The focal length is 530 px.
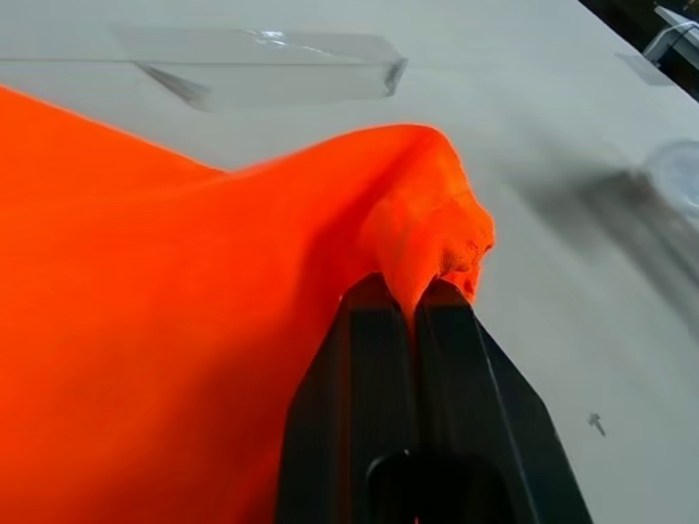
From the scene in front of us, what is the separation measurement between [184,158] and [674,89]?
0.640 meters

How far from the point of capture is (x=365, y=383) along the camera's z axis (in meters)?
0.063

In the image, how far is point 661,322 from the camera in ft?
0.855

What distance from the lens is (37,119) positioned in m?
0.158

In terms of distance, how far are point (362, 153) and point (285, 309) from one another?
37 millimetres

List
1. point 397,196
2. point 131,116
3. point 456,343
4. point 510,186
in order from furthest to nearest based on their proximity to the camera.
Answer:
point 510,186
point 131,116
point 397,196
point 456,343

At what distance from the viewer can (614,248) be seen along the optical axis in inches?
11.37

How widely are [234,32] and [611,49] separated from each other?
509 mm

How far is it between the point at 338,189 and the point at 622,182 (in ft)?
0.999

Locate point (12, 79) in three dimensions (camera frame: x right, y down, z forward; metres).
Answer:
(-0.110, -0.060, 0.168)

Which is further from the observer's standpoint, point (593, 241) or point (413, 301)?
point (593, 241)

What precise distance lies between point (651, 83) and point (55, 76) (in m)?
0.615

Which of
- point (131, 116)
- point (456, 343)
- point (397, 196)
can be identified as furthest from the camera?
point (131, 116)

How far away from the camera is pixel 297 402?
0.208 feet

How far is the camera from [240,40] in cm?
24.8

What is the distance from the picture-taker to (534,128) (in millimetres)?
343

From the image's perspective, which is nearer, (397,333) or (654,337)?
(397,333)

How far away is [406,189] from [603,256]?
0.218 m

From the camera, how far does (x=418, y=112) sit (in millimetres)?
286

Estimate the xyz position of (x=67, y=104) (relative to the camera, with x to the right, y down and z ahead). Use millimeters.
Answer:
(-94, -53, 172)

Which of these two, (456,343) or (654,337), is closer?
(456,343)

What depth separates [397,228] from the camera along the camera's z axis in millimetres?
88

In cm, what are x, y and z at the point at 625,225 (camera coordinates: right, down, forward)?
(16.5, -2.2, 31.2)
